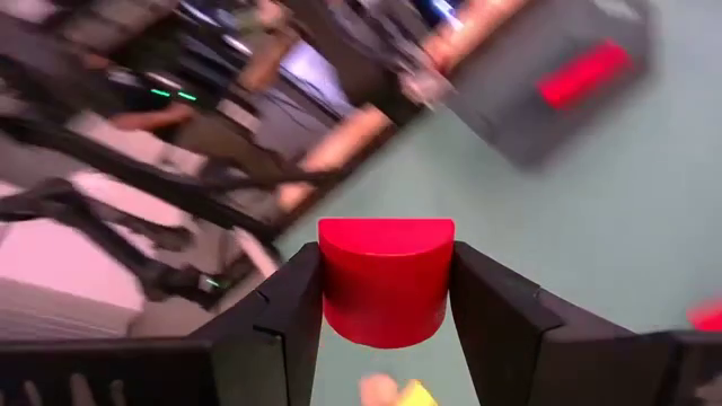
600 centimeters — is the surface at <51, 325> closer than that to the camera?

Yes.

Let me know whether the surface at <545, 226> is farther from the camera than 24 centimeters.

Yes.

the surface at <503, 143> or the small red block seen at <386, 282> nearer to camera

Closer: the small red block seen at <386, 282>

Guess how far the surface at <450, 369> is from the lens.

Roughly 39.7 centimeters.

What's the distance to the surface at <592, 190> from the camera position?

37.6 centimeters, roughly.

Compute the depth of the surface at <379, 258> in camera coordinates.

Roughly 8.3 centimeters.

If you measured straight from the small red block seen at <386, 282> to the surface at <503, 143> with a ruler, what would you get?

Close to 44.5 centimeters.

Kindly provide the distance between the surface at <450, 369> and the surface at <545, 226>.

Close to 18.7 centimeters.

